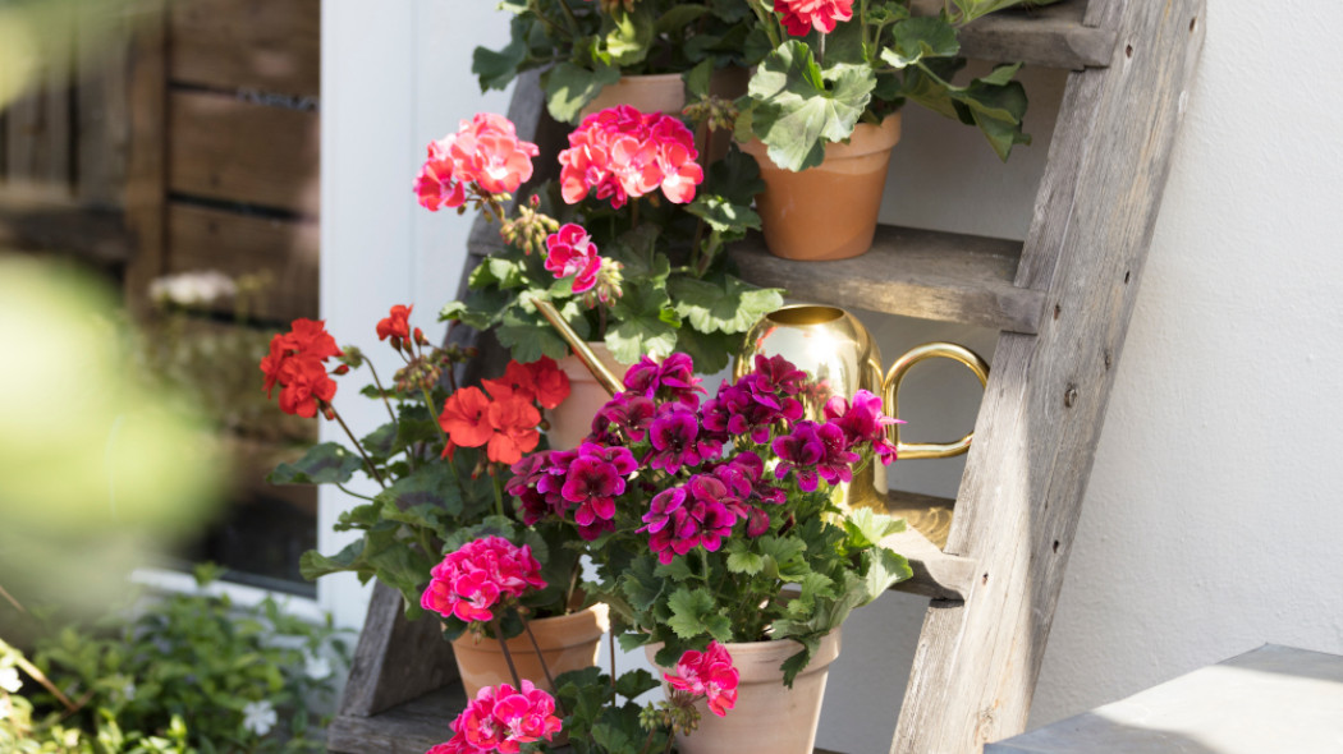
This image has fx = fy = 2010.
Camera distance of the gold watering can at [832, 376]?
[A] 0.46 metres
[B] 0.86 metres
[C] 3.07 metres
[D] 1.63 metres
D
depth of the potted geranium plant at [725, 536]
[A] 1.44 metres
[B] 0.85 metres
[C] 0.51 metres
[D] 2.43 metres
A
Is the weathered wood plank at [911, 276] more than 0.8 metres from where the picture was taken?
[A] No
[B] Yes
B
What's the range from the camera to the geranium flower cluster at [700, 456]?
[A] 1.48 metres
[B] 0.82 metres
A
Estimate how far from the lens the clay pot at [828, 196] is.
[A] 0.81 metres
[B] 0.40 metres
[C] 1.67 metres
C
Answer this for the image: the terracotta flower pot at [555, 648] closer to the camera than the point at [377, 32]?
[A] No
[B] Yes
B
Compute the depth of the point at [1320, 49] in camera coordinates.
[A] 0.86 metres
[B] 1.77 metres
B
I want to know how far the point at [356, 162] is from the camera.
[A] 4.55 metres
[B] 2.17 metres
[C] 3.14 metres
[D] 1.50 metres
B
